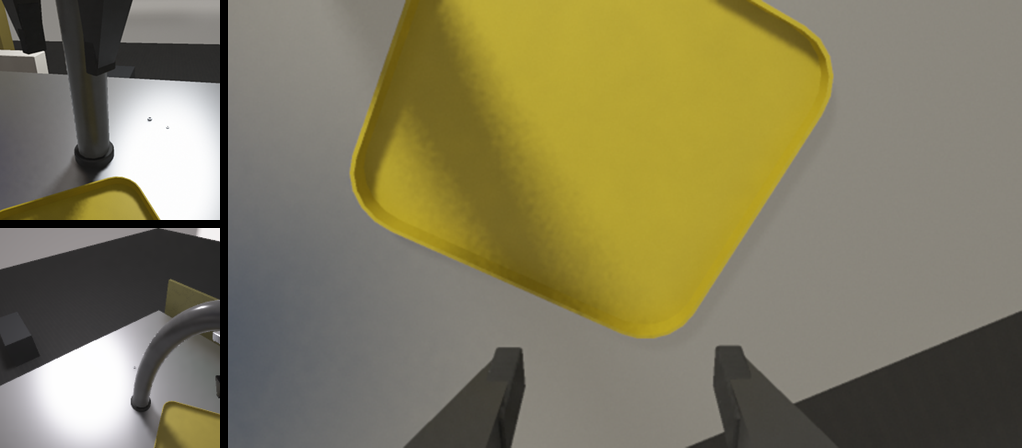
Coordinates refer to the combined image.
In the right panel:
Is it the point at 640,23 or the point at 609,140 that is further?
the point at 609,140

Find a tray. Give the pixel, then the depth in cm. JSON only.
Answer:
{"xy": [589, 142], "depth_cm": 42.9}

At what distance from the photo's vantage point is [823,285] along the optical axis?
0.48 metres

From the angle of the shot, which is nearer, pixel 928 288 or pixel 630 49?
pixel 630 49

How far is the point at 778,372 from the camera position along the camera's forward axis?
1.669 feet

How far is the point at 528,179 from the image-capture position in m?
0.44

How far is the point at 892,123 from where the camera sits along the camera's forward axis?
1.396ft

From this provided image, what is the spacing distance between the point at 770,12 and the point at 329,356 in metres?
0.47

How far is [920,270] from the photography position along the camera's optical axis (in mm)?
471

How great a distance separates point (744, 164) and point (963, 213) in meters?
0.18

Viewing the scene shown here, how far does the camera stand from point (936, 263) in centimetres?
46.8

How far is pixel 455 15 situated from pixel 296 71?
5.04 inches

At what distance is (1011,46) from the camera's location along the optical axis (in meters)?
0.41

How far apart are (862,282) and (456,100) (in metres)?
0.36

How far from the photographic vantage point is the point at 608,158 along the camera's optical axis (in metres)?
0.43

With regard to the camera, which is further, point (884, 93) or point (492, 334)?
point (492, 334)

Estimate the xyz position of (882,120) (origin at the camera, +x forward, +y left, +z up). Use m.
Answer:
(0.424, -0.195, 0.078)

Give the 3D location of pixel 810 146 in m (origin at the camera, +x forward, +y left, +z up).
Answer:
(0.432, -0.143, 0.060)
